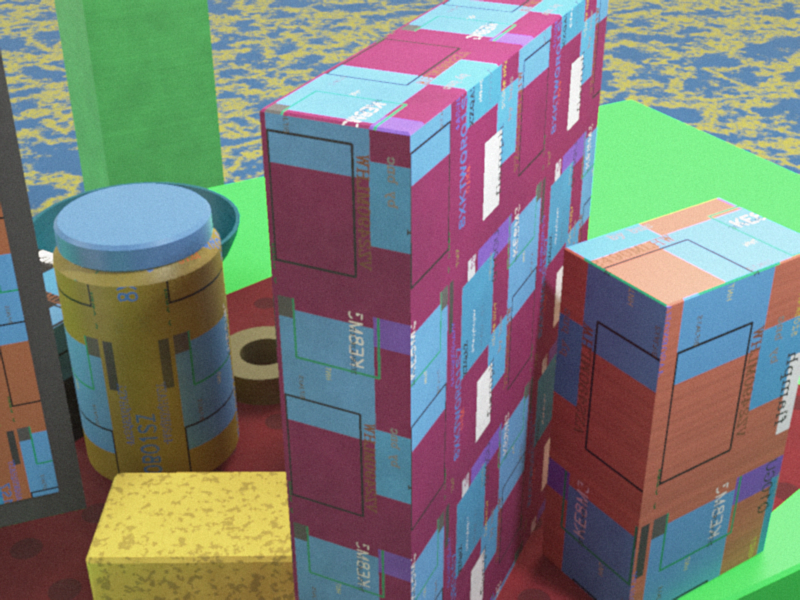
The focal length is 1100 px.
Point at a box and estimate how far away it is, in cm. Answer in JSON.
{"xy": [671, 400], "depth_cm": 45.8}
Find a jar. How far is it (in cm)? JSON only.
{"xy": [147, 329], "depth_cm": 55.1}
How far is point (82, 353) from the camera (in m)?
0.568
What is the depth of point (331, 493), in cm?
40.5
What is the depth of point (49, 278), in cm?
65.4
